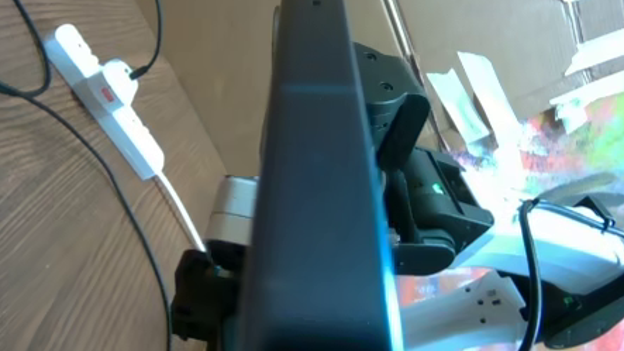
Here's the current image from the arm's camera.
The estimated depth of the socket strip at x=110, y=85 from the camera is 0.516 m.
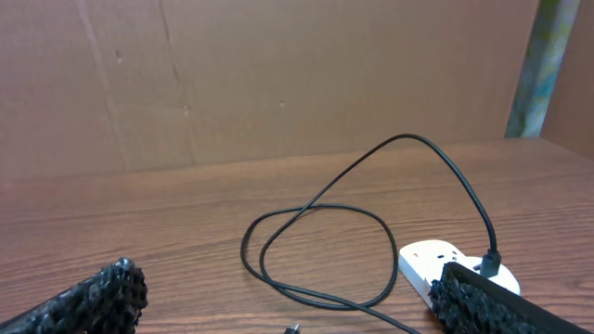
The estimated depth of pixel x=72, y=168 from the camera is 0.633 m.
